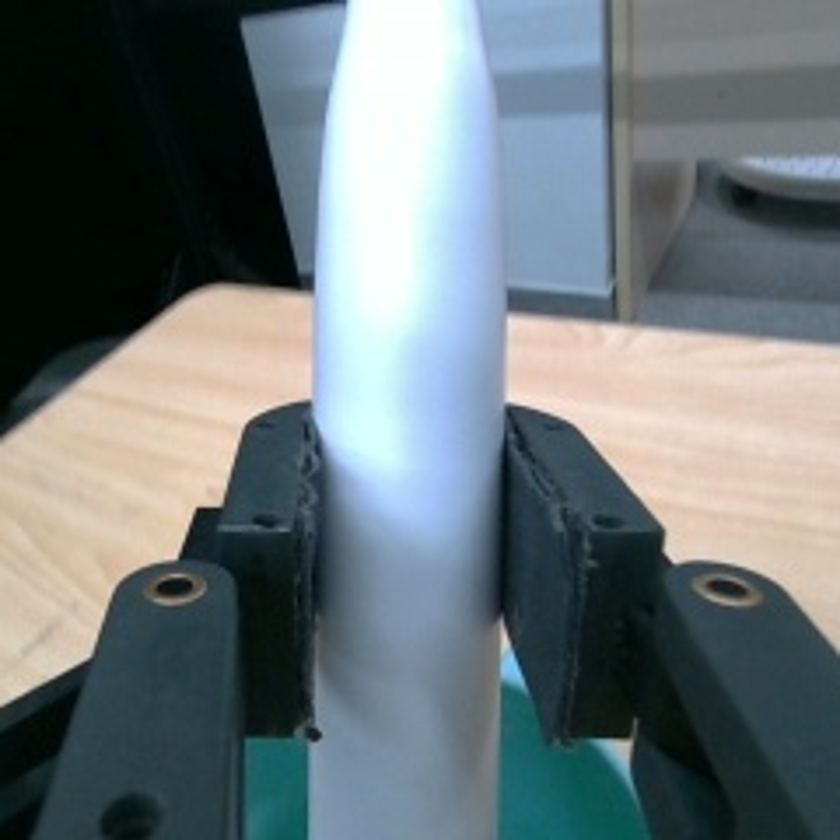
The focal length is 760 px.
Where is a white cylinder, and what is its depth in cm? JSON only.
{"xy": [407, 271], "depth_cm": 8.6}
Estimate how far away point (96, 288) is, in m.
1.133
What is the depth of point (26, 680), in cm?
29.9
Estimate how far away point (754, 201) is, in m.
1.719
